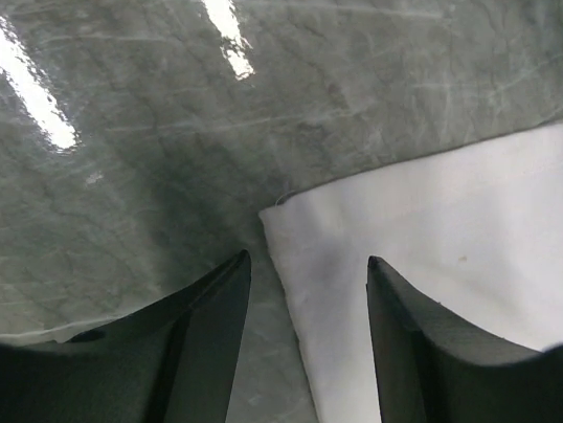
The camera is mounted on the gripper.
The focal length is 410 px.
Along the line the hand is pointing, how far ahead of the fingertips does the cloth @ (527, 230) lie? 3.9 cm.
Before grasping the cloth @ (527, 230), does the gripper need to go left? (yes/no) No.
